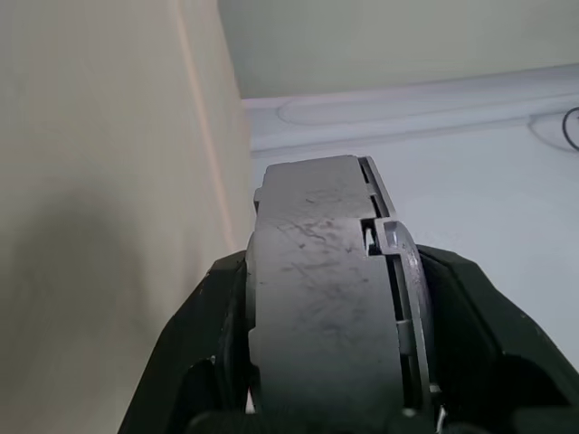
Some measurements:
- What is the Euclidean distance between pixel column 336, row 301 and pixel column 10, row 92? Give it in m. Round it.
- Estimated: 0.12 metres.
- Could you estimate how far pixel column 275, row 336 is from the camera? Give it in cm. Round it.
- Roughly 7 centimetres.
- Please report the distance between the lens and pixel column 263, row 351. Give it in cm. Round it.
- It's 7 centimetres away.
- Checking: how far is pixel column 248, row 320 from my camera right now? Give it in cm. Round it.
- It's 8 centimetres away.
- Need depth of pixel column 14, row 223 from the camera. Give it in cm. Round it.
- The depth is 10 centimetres.
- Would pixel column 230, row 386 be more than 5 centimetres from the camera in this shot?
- Yes.
